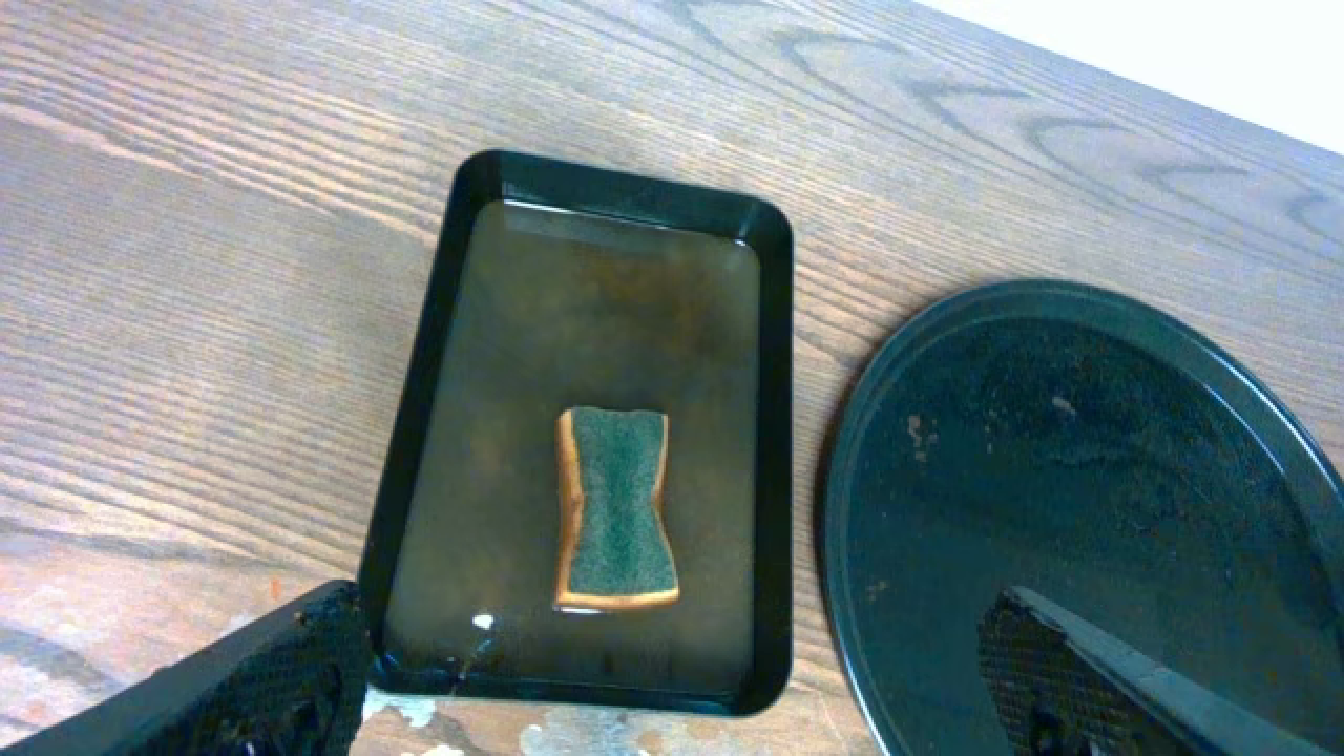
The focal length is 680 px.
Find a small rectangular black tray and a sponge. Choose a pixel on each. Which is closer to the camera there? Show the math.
Small rectangular black tray: pixel (610, 301), depth ≈ 38.7 cm
Sponge: pixel (618, 568), depth ≈ 30.6 cm
Compare the depths: 30.6 < 38.7
Closer to the camera: sponge
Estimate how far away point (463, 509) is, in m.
0.329
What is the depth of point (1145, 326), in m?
0.444
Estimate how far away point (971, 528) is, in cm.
37.8
